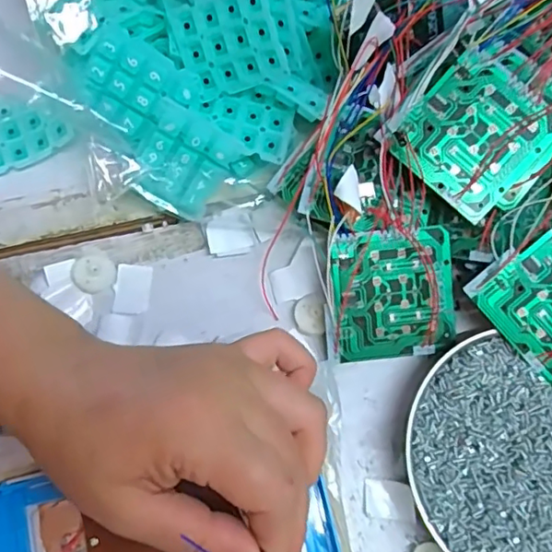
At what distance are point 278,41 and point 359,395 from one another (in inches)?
7.85

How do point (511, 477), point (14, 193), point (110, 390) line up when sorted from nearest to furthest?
point (110, 390) < point (511, 477) < point (14, 193)

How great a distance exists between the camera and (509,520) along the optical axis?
283 millimetres

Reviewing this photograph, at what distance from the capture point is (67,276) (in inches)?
12.84

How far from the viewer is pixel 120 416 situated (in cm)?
20.7

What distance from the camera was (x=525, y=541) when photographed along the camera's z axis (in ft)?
0.911

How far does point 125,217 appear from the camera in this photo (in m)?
0.331

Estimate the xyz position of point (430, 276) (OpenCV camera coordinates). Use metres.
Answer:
(0.087, 0.000, 0.319)

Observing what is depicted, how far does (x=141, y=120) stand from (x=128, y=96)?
0.014 meters

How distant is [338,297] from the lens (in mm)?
313

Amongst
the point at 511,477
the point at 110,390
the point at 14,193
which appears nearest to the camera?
the point at 110,390

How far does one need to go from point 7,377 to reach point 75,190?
0.469ft

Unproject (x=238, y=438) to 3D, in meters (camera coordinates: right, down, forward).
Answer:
(-0.013, 0.058, 0.200)

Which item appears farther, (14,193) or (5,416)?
(14,193)

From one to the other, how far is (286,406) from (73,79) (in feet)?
0.703

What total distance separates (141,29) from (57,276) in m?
0.149

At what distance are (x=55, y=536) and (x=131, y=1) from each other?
283 millimetres

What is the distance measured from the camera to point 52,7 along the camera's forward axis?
0.298 metres

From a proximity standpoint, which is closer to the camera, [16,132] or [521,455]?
[521,455]

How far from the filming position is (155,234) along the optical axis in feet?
1.124

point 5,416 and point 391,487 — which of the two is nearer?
point 5,416

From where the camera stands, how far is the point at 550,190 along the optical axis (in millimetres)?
306

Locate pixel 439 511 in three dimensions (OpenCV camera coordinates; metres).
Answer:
(0.083, 0.120, 0.285)
